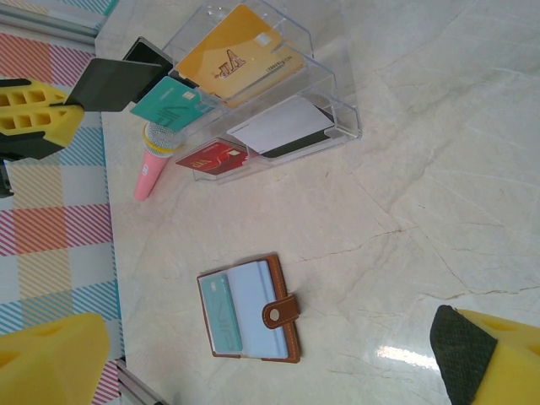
farther from lens, the pocketed card at [234, 56] or the brown card holder = The brown card holder.
breadth of the pocketed card at [234, 56] = 6 centimeters.
